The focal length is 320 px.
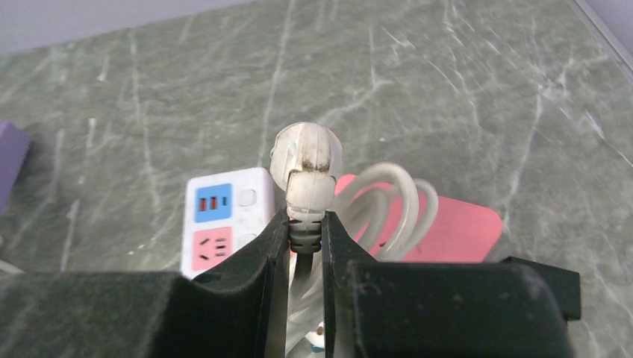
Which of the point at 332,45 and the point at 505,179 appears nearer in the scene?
the point at 505,179

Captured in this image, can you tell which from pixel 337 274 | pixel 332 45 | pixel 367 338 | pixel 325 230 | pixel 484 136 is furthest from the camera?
pixel 332 45

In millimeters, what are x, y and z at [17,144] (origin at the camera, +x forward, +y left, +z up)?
(359, 341, 37)

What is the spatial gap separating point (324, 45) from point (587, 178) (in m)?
0.314

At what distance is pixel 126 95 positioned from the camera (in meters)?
0.408

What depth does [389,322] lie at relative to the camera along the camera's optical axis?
0.101 feet

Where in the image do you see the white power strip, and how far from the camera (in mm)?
(223,213), 287 mm

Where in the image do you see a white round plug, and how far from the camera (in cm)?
[307, 159], 13.3 cm

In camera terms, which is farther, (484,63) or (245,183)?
(484,63)

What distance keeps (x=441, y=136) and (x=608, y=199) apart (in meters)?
0.153

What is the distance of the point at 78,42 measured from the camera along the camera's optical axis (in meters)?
0.469

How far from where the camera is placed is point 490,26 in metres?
0.391

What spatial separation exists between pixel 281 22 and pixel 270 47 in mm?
48

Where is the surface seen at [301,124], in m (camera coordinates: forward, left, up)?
(0.141, 0.009, 0.023)

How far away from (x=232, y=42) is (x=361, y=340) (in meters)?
0.462

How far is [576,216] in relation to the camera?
280 mm

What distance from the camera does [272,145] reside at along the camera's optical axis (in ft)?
1.147

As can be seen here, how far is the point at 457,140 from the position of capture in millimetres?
326

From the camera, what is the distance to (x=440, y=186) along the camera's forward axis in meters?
0.307

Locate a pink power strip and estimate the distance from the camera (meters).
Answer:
(457,227), 0.244 meters
